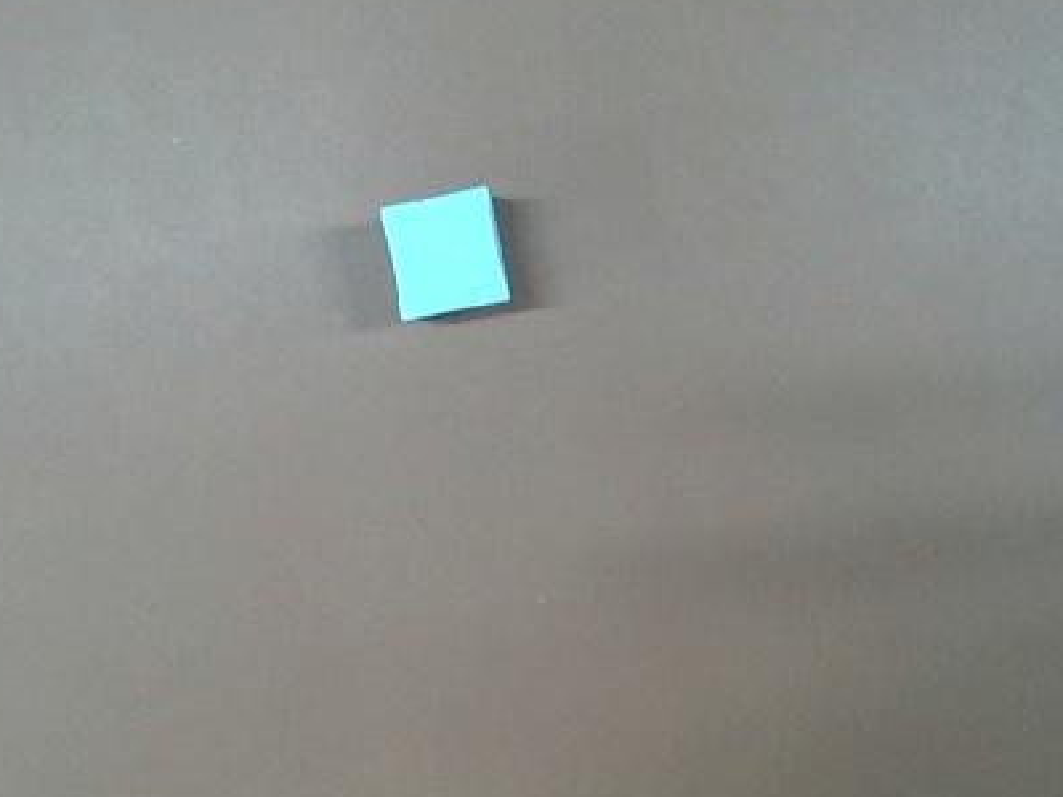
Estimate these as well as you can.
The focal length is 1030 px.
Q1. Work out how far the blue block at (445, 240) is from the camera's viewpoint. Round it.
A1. 22 inches.

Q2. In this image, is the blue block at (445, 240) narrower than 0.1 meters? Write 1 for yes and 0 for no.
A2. 1

